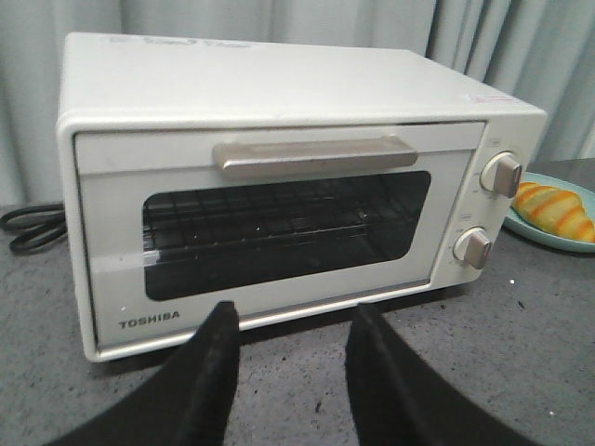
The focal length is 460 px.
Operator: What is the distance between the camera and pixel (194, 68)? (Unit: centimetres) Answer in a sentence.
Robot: The camera is separated from pixel (194, 68) by 35.0 cm.
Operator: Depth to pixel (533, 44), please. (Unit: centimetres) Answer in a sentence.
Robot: The depth of pixel (533, 44) is 69.8 cm.
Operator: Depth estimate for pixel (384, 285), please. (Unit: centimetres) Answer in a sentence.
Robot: The depth of pixel (384, 285) is 40.4 cm.
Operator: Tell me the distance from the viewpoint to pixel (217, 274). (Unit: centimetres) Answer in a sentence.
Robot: Seen from the camera, pixel (217, 274) lies at a depth of 33.1 cm.
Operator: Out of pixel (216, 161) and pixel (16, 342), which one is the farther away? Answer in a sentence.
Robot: Looking at pixel (216, 161) and pixel (16, 342), the one further back is pixel (16, 342).
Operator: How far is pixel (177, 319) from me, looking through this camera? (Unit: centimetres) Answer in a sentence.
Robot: The depth of pixel (177, 319) is 33.6 cm.
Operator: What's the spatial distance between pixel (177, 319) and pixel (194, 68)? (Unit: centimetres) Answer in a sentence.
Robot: The vector from pixel (177, 319) to pixel (194, 68) has a length of 18.8 cm.
